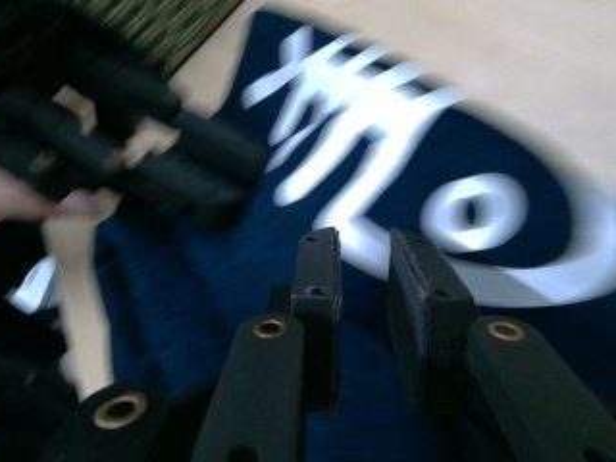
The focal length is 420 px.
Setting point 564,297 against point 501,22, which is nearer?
point 564,297

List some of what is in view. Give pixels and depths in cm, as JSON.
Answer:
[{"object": "cloth", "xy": [205, 289], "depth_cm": 16.5}]

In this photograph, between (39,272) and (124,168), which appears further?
(39,272)

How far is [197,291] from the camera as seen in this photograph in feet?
0.546

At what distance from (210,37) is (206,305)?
0.239m

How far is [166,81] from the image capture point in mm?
183

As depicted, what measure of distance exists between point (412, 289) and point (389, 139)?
0.069m

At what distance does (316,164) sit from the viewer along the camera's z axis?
0.499 feet

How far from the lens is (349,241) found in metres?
0.120

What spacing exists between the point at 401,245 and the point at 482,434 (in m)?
0.041

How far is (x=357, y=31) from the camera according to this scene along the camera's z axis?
22.9 centimetres

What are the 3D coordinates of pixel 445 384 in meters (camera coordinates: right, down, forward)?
(0.024, 0.027, 0.073)

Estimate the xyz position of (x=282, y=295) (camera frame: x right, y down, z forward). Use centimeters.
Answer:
(-0.5, 1.4, 8.9)

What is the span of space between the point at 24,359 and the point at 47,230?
0.260 metres

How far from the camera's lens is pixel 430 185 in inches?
4.73

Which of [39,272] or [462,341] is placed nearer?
[462,341]

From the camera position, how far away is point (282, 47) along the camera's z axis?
0.186m

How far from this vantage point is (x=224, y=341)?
142 mm
